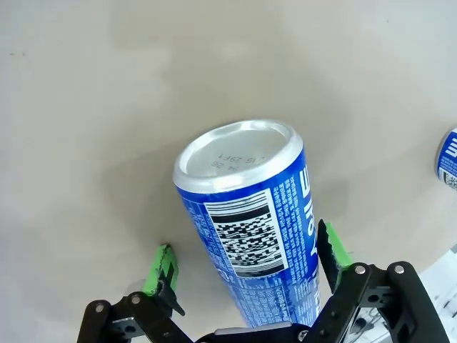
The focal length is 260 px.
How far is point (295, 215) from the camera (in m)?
0.090
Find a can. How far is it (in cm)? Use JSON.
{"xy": [241, 179], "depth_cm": 7.9}
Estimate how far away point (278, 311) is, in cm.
11.2
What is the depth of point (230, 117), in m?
0.118
